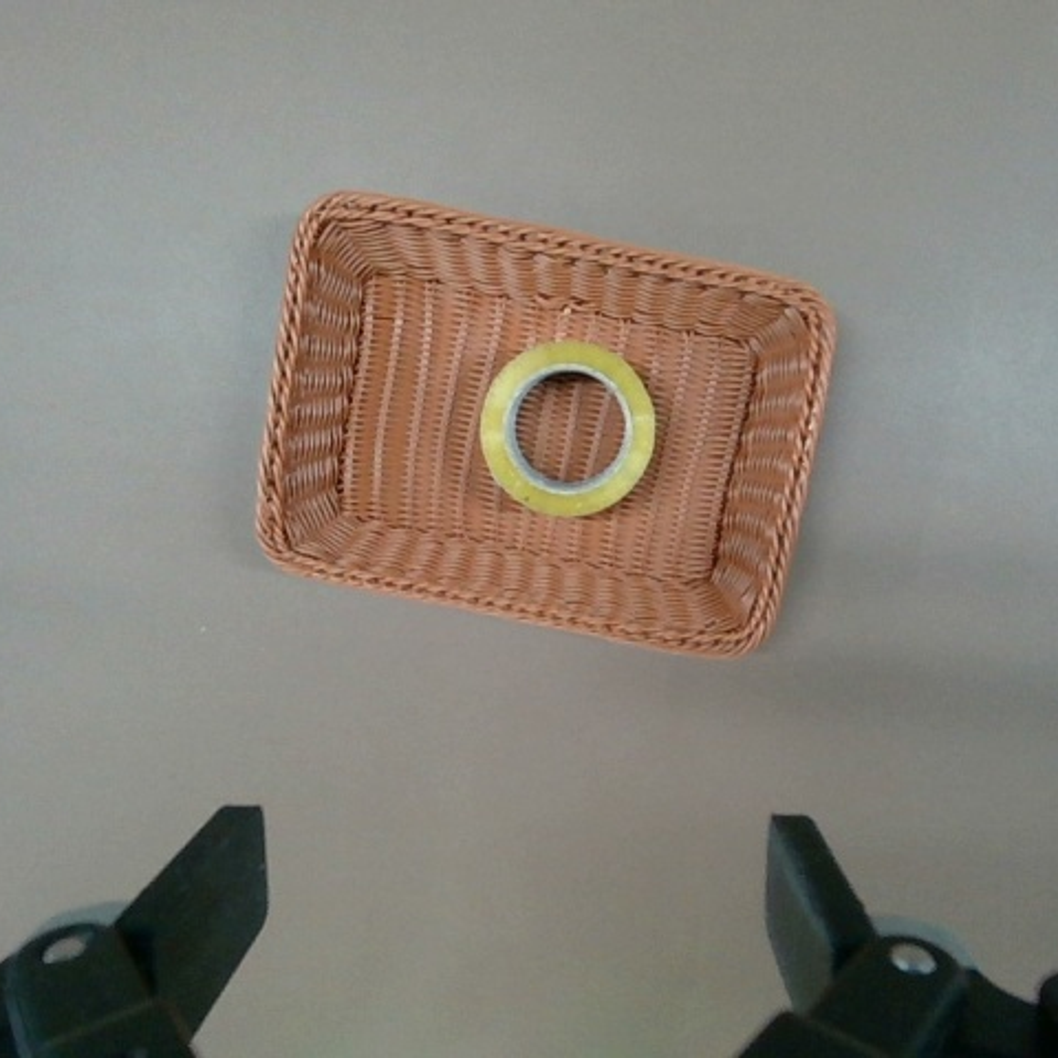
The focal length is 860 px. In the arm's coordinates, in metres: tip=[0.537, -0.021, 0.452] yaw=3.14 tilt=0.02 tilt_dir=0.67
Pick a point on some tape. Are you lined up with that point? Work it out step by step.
Tape: at (543, 494)
Spot straight below the gripper: (566, 564)
Error right in the picture ≈ -0.013 m
Error up in the picture ≈ 0.052 m
Picture right, in the arm's axes = (cos(yaw), sin(yaw)) = (cos(3.14), sin(3.14)) = (-1.000, 0.002)
Picture up, in the arm's axes = (-sin(yaw), cos(yaw)) = (-0.002, -1.000)
Move = error right × picture right + error up × picture up = -0.013 × (-1.000, 0.002) + 0.052 × (-0.002, -1.000) = (0.013, -0.052) m
New position = tip + move = (0.537, -0.021) + (0.013, -0.052) = (0.550, -0.073) m
Length of the move = √(0.013² + (-0.052)²) = 0.054 m
Lined up (within 0.02 m)? 0.054 ≥ 0.02, so no
